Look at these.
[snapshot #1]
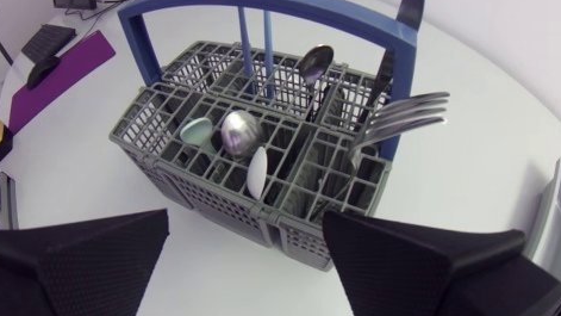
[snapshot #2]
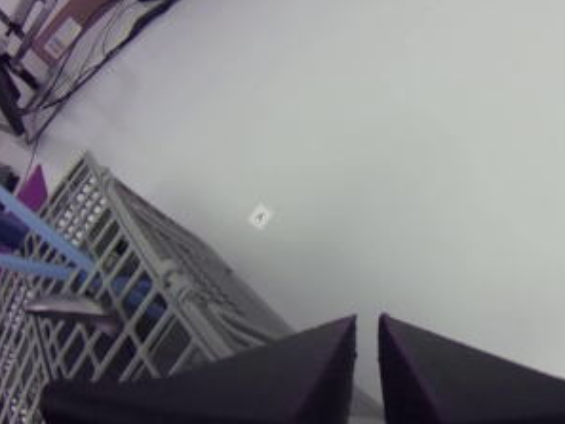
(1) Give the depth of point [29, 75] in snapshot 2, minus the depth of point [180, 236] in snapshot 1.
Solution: 935 mm
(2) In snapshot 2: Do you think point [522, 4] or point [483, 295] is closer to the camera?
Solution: point [483, 295]
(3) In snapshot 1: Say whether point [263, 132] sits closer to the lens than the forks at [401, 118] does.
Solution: no
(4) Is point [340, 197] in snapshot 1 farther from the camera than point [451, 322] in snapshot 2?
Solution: no
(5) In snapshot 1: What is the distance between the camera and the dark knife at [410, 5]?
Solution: about 110 mm
